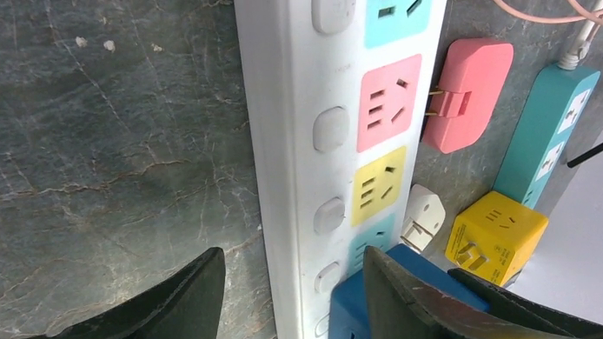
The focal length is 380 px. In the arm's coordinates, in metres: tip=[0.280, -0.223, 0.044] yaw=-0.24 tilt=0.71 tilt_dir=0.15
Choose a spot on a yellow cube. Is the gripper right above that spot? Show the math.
Yellow cube: at (499, 228)
Spot straight below the gripper: (242, 210)
Gap right in the image ≈ 0.234 m
Gap up in the image ≈ -0.110 m
Image right, in the arm's axes = (cos(yaw), sin(yaw)) = (cos(-0.24), sin(-0.24)) = (0.971, -0.238)
Image up, in the arm's axes = (-sin(yaw), cos(yaw)) = (0.238, 0.971)
Move = gap right * image right + gap up * image up = 0.234 * (0.971, -0.238) + (-0.110) * (0.238, 0.971) = (0.201, -0.163) m
New position = tip + move = (0.280, -0.223) + (0.201, -0.163) = (0.481, -0.386) m
Length of the move = sqrt(0.201^2 + (-0.163)^2) = 0.259 m
Lined up (within 0.02 m)? 0.259 >= 0.02, so no
